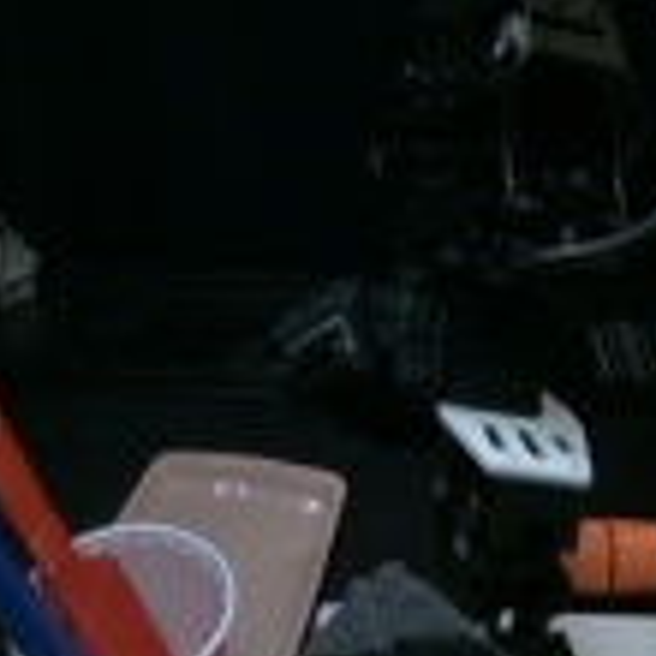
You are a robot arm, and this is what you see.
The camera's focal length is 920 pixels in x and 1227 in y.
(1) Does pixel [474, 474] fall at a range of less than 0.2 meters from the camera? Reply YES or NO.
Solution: NO.
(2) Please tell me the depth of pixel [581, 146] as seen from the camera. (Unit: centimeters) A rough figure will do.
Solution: Its depth is about 36 centimeters.
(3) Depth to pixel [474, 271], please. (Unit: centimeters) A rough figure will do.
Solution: Looks like 37 centimeters.
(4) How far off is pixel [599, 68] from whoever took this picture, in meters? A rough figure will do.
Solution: The camera is 0.35 meters from pixel [599, 68].
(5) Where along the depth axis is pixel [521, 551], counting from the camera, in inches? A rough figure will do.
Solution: Estimated at 14 inches.
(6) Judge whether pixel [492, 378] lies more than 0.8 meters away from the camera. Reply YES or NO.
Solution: NO.
